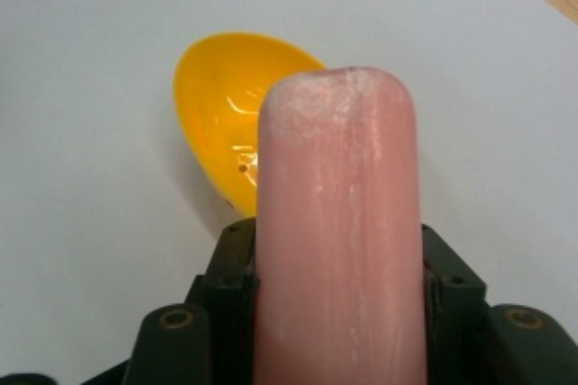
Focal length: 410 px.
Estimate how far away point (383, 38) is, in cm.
26.1
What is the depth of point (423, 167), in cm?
23.0
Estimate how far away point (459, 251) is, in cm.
21.3
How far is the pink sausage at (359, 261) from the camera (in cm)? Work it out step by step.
Physical span ≈ 3.1 cm
Edges: (256, 261), (421, 261)
Span in pixels = 421 - 256 = 165 px
Depth = focal length · physical span / span in pixels = 410 · 3.1 / 165 = 7.7 cm
